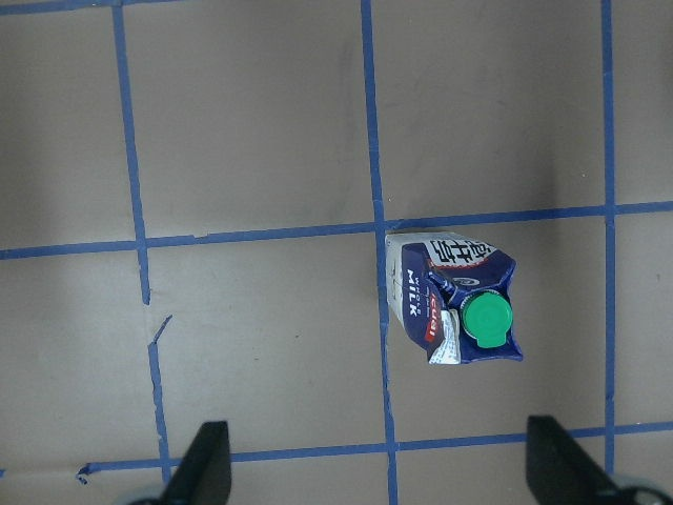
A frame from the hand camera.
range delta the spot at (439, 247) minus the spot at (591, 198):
-0.12 m
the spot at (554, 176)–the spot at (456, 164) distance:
0.10 m
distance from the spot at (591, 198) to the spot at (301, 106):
0.31 m
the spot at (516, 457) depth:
0.53 m
